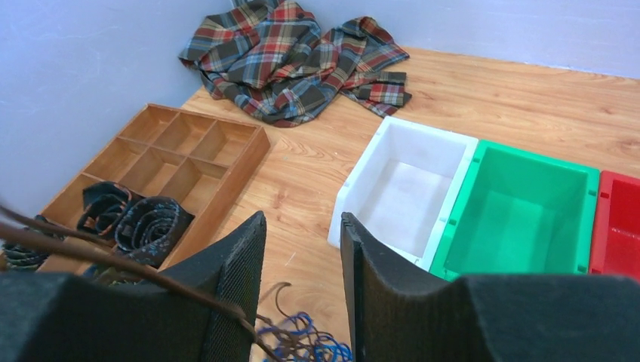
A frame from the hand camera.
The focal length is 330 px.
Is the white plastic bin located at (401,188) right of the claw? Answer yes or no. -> Yes.
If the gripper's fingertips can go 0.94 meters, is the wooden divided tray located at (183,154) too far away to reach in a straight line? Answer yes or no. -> No.
